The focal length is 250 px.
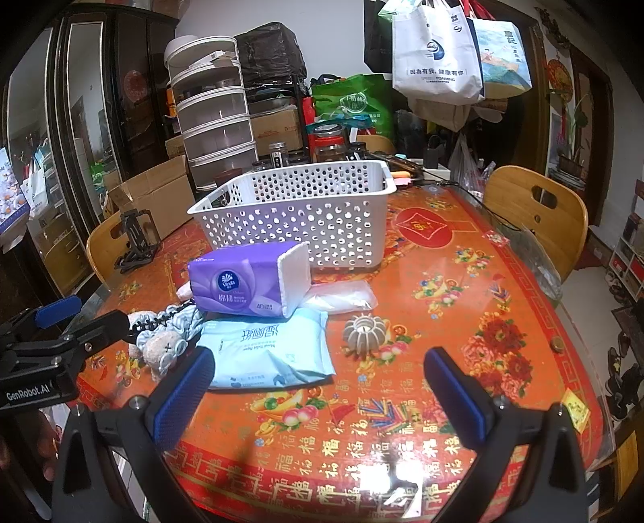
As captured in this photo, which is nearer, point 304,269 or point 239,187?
point 304,269

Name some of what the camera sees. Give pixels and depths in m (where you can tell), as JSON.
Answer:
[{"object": "purple tissue pack", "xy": [250, 284], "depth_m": 0.245}, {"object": "grey ridged ball", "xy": [364, 330], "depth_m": 0.241}, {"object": "clear plastic bag", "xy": [341, 296]}, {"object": "white perforated basket", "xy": [298, 209], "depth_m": 0.300}, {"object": "cream plush toy", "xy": [161, 348], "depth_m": 0.210}]

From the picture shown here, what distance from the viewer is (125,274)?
47.3cm

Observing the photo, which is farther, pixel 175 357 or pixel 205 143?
pixel 205 143

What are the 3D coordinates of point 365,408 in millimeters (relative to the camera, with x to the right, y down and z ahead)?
(42, 122, 203)

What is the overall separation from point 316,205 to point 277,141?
97.2 centimetres

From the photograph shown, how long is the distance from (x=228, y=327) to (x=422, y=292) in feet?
0.82

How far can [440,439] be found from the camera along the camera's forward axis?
163 mm

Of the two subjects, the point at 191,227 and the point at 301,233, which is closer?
the point at 301,233

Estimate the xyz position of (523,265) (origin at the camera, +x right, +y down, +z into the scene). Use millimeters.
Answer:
(355, -19, 325)

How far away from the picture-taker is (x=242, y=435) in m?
0.19

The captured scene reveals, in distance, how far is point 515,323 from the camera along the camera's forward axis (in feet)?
0.78

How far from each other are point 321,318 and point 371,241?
0.407ft

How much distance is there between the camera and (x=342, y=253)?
13.48 inches

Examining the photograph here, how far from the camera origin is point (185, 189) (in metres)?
0.64

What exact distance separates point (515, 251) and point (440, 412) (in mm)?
356

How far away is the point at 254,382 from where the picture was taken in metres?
0.22

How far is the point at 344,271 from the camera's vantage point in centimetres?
37.1
